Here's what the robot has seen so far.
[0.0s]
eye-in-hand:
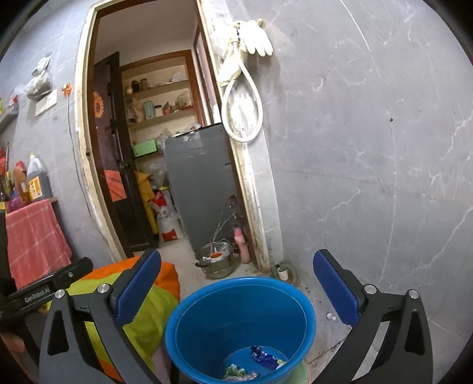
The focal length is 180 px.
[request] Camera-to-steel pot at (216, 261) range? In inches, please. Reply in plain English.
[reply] Its depth is about 38.1 in.
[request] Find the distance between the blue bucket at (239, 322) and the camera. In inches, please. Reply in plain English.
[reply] I'd say 15.4 in.
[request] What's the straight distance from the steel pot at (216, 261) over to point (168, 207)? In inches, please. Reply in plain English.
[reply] Around 34.4 in.
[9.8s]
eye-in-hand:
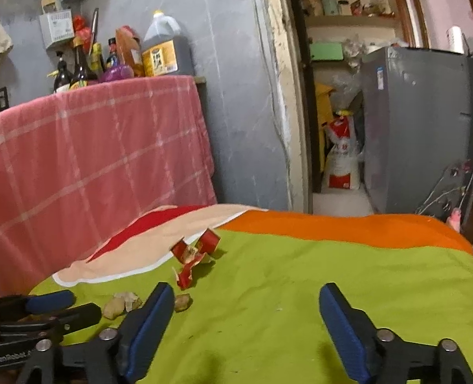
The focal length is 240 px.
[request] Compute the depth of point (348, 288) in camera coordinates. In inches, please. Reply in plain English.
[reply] Around 6.9 in.
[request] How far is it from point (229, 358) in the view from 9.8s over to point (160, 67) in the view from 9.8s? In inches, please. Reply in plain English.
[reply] 26.5 in
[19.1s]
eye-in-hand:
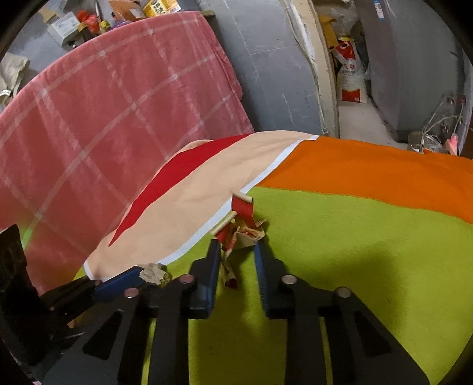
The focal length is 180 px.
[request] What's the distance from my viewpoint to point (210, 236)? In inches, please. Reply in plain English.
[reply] I'd estimate 5.5 in.
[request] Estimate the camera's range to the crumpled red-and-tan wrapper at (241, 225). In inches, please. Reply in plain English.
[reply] 4.6 in, roughly.
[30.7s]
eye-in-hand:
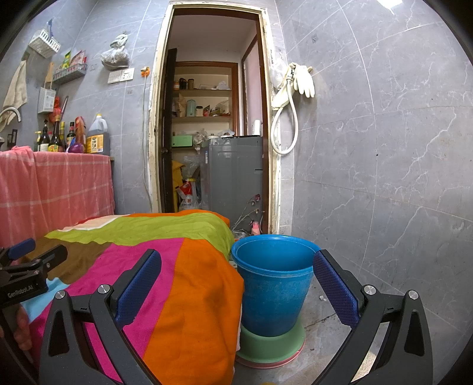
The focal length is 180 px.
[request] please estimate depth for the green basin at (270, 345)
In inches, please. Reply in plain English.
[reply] I'd estimate 16.7 in.
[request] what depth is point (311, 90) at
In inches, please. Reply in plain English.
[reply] 29.2 in.
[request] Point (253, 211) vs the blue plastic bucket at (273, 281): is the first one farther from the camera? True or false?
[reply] True
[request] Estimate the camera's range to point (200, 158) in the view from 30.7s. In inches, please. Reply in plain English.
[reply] 68.4 in.
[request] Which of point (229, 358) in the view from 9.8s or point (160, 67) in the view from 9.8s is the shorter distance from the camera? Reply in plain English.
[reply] Looks like point (229, 358) in the view from 9.8s.
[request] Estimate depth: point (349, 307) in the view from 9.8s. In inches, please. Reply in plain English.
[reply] That's 3.2 in.
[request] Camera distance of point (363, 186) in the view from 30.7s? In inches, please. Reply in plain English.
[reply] About 22.5 in from the camera.
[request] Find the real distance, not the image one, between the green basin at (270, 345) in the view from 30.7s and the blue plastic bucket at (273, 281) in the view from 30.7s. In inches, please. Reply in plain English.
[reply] approx 10.8 in
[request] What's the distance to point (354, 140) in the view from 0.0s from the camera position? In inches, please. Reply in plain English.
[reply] Depth: 14.1 in.
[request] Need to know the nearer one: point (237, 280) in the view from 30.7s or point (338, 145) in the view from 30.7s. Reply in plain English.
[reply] Point (237, 280) in the view from 30.7s sits closer.
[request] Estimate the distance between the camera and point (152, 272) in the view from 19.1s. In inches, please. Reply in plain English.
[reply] I'd estimate 5.3 in.
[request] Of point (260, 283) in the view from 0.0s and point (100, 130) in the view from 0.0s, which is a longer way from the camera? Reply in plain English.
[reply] The farther one is point (100, 130) in the view from 0.0s.
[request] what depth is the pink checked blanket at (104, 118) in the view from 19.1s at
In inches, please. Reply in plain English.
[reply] 7.0 in or so.
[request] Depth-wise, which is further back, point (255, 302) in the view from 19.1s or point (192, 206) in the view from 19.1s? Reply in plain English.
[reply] Point (192, 206) in the view from 19.1s is further.
